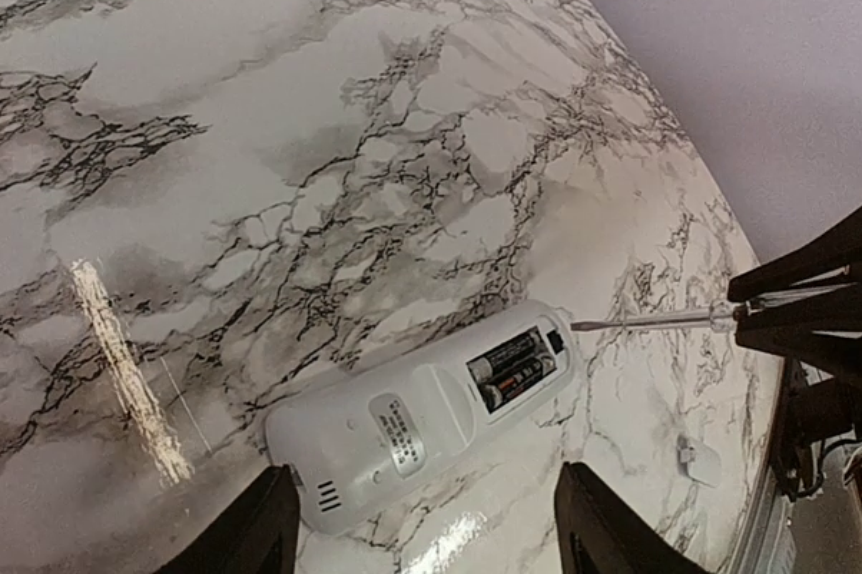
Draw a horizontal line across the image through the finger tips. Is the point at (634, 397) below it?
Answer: no
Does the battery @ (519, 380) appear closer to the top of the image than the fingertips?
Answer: yes
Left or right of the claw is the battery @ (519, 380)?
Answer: right
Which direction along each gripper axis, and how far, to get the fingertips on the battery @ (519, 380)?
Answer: right 3.7 cm, down 3.8 cm, forward 8.2 cm
